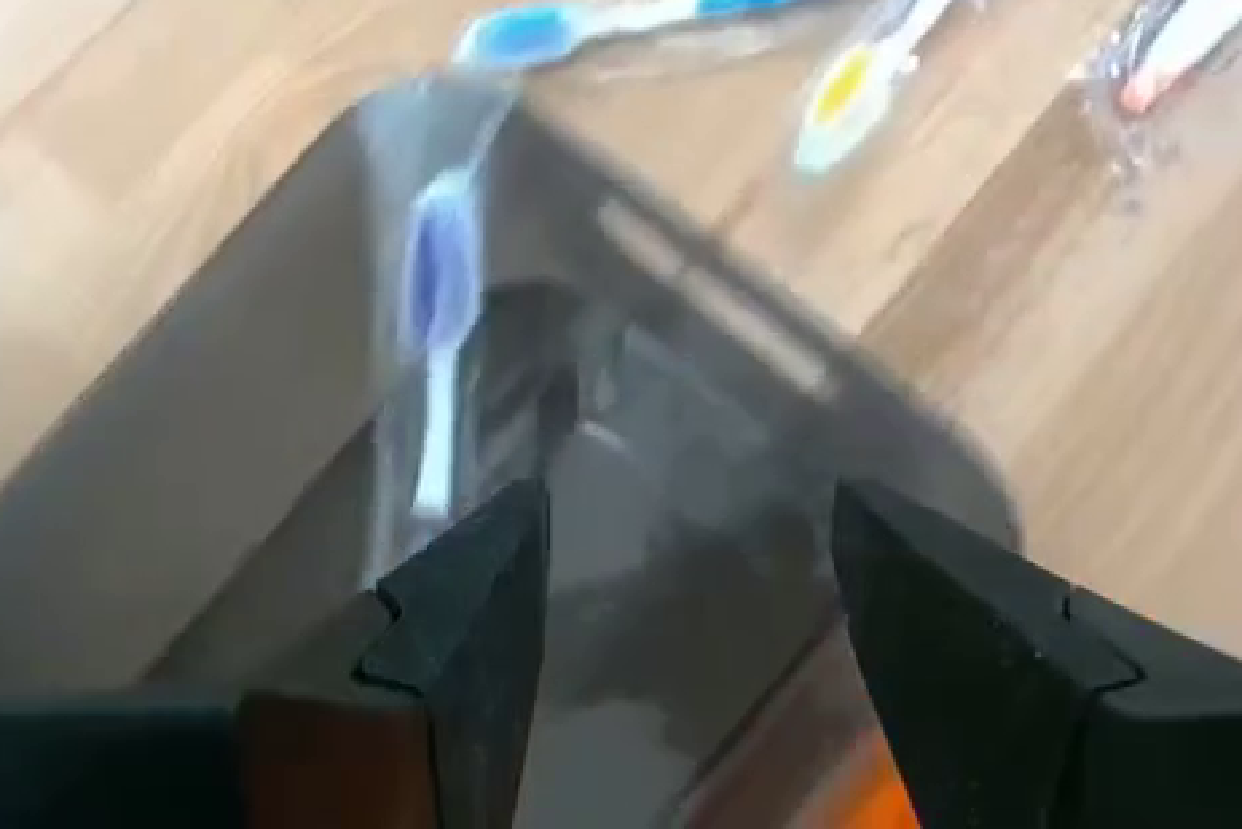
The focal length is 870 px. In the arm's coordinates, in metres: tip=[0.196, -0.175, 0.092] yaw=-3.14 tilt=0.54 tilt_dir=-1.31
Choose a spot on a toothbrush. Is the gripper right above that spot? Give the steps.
Toothbrush: at (529, 36)
Going straight down, the gripper lands at: (714, 506)
Gap right in the image ≈ -0.049 m
Gap up in the image ≈ 0.130 m
Image right, in the arm's axes = (cos(yaw), sin(yaw)) = (cos(-3.14), sin(-3.14)) = (-1.000, -0.002)
Image up, in the arm's axes = (-sin(yaw), cos(yaw)) = (0.002, -1.000)
Move = gap right · image right + gap up · image up = -0.049 · (-1.000, -0.002) + 0.130 · (0.002, -1.000) = (0.049, -0.130) m
New position = tip + move = (0.196, -0.175) + (0.049, -0.130) = (0.245, -0.305) m
Length of the move = √(0.049² + (-0.130)²) = 0.139 m
Lined up (within 0.02 m)? 0.139 ≥ 0.02, so no
